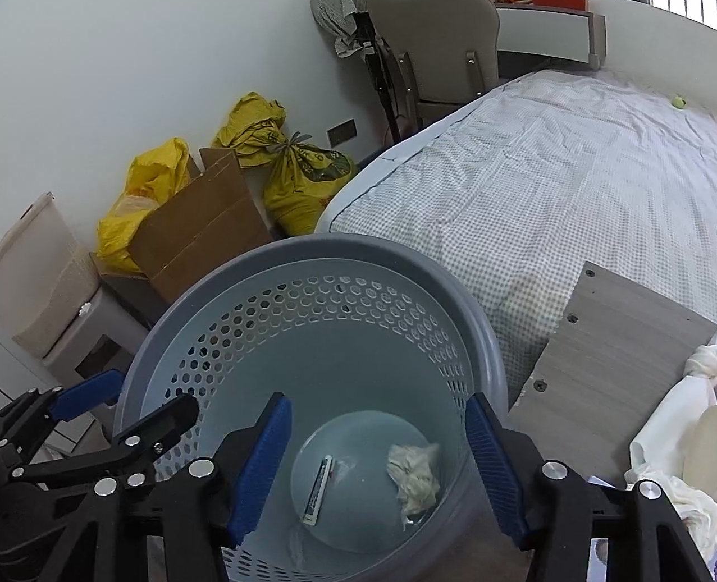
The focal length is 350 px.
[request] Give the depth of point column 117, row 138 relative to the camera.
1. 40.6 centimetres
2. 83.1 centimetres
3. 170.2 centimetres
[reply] 2.
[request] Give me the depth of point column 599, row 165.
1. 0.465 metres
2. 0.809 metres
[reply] 1.
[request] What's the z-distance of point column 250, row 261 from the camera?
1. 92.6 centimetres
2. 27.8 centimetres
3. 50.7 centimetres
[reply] 2.
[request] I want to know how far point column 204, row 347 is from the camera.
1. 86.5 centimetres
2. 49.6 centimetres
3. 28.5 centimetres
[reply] 3.
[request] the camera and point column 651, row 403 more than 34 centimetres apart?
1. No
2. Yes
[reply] 1.
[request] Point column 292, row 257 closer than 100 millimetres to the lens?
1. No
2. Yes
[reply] 1.
